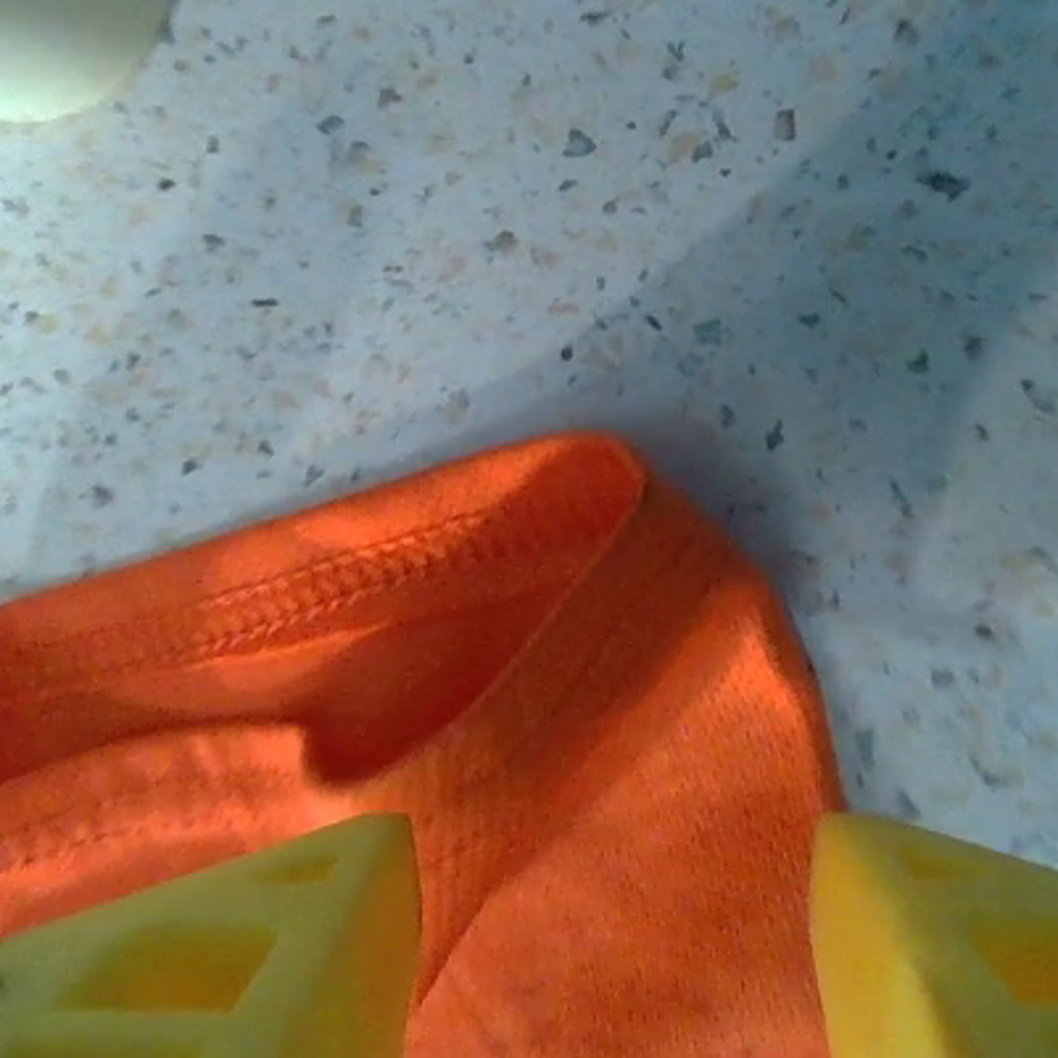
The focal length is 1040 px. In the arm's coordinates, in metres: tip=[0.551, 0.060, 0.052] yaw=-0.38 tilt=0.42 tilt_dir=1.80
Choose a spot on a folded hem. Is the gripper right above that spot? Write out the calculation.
Folded hem: at (544, 634)
Spot straight below the gripper: (672, 751)
Gap right in the image ≈ -0.010 m
Gap up in the image ≈ 0.017 m
Image right, in the arm's axes = (cos(yaw), sin(yaw)) = (cos(-0.38), sin(-0.38)) = (0.929, -0.371)
Image up, in the arm's axes = (-sin(yaw), cos(yaw)) = (0.371, 0.929)
Move = gap right × image right + gap up × image up = -0.010 × (0.929, -0.371) + 0.017 × (0.371, 0.929) = (-0.003, 0.020) m
Goal = tip + move = (0.551, 0.060) + (-0.003, 0.020) = (0.548, 0.080) m
Length of the move = √((-0.003)² + 0.020²) = 0.02022 m
Lined up (within 0.02 m)? 0.02022 ≥ 0.02, so no
